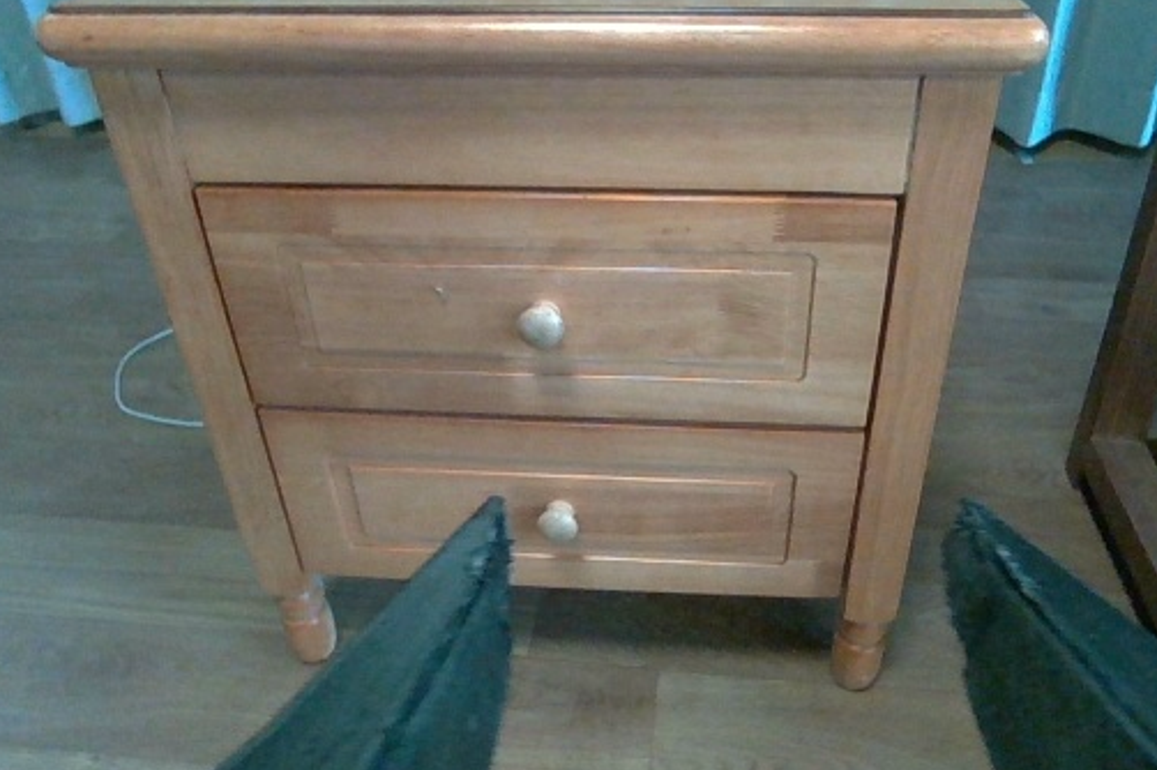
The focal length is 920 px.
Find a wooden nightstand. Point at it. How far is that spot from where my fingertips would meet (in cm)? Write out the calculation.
Where the fingertips would meet: at (709, 519), depth ≈ 10.0 cm
Wooden nightstand: at (568, 210), depth ≈ 46.9 cm
Ahead = object depth - fingertip depth = 46.9 - 10.0 = 36.9 cm
Right of the fingertips ≈ -4.3 cm
Down from the fingertips ≈ -7.4 cm
Straight-line distance = √(ahead² + right² + down²) = √(36.9² + (-4.3)² + (-7.4)²) = 37.9 cm
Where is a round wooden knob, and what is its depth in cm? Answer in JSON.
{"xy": [556, 522], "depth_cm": 57.0}
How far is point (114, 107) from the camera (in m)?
0.455
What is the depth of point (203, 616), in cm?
74.6
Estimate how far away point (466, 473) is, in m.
0.573
